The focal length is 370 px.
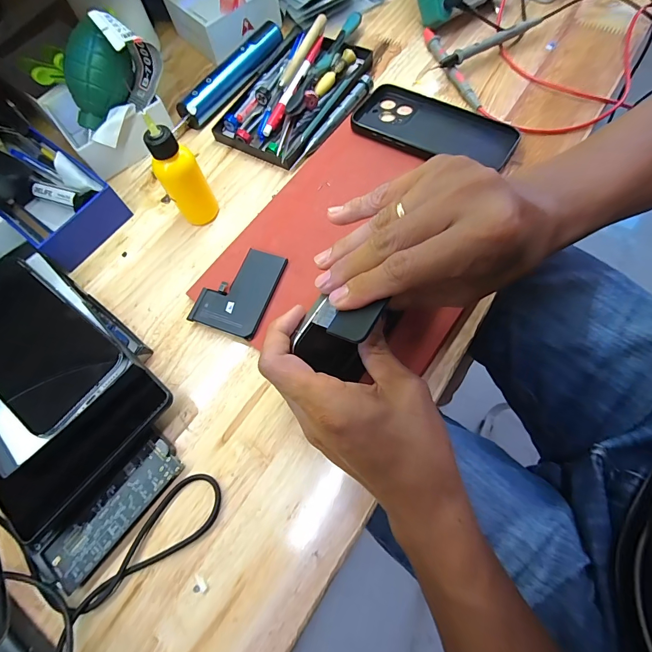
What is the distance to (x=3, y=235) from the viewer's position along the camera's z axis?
12.79 inches

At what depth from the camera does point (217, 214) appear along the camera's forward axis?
0.349m

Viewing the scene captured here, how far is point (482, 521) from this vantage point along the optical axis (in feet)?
1.139

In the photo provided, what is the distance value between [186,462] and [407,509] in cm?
15.8

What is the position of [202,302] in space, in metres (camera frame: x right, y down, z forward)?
(-0.103, -0.020, 0.303)

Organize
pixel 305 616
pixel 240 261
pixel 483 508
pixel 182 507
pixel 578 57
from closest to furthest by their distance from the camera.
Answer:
1. pixel 305 616
2. pixel 182 507
3. pixel 240 261
4. pixel 483 508
5. pixel 578 57

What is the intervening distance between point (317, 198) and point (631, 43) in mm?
382

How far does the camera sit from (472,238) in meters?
0.172

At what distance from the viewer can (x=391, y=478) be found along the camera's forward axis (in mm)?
206

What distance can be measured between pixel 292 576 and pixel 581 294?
369mm

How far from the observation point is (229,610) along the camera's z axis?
23.7 centimetres

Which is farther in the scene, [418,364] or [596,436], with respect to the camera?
[596,436]

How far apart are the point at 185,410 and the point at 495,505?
0.288 meters

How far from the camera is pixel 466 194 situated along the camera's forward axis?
0.179 m

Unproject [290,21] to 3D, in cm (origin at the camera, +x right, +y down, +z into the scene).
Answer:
(-4.4, -37.3, 43.7)

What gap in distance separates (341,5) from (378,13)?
0.172 feet

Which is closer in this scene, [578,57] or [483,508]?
[483,508]

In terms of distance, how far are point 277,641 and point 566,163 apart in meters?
0.340

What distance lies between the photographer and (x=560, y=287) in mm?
390

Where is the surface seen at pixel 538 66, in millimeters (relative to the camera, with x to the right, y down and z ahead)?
(224, -275, 393)

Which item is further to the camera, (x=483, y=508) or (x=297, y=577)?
(x=483, y=508)

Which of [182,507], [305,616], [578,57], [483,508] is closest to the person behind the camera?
[305,616]

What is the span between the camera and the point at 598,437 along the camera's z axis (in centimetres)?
41.8
